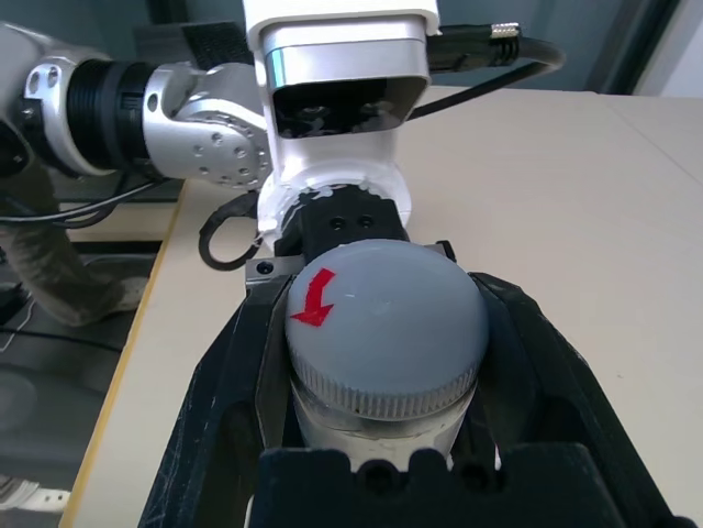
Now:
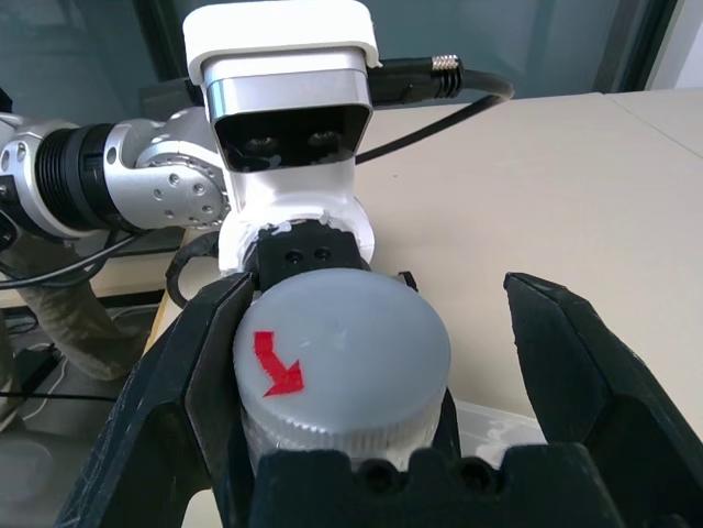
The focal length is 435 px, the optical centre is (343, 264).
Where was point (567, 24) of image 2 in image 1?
[569, 17]
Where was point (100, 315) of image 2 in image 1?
[73, 260]
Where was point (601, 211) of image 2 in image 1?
[586, 208]
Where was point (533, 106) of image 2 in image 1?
[531, 97]
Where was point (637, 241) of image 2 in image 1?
[616, 240]
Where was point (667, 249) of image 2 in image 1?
[641, 250]
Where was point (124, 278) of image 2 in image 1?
[100, 225]
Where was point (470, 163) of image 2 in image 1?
[467, 147]
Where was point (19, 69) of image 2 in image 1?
out of view
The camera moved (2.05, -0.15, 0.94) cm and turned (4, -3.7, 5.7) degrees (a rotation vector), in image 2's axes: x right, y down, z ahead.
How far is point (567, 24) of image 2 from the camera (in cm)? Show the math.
Match in image 1: (569, 17)
Lens distortion: small
With the camera's turn undone = (569, 17) rotated by (-4, 3.7, -5.7) degrees = (572, 26)
Disparity in x = 572 − 567 = 5 px, too small to triangulate
Depth by eye ≈ 131.1 cm
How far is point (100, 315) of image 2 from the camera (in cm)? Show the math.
Match in image 1: (73, 260)
Lens distortion: small
With the camera's turn undone = (73, 260) rotated by (-4, 3.7, -5.7) degrees = (112, 315)
Disparity in x = 112 − 100 = 12 px
Pixels from centre = 112 − 343 = -231 px
Depth = (focal length × move right − pixels from centre × move ahead) / disparity = (435 × 2.05 − (-231) × 0.94) / 12 = (891.75 − (-217.14)) / 12 = 1108.89 / 12 = 92.4 cm
